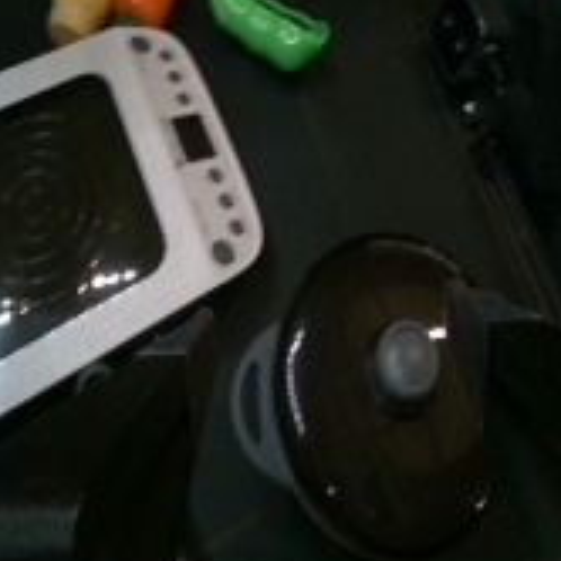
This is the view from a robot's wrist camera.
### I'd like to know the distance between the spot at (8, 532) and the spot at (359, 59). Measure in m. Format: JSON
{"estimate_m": 0.33}

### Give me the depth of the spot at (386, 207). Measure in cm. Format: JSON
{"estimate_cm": 33}

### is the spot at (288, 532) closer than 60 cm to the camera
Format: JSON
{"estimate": true}

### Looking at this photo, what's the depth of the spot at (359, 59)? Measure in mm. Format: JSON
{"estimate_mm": 360}

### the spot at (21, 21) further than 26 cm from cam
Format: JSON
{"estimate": true}

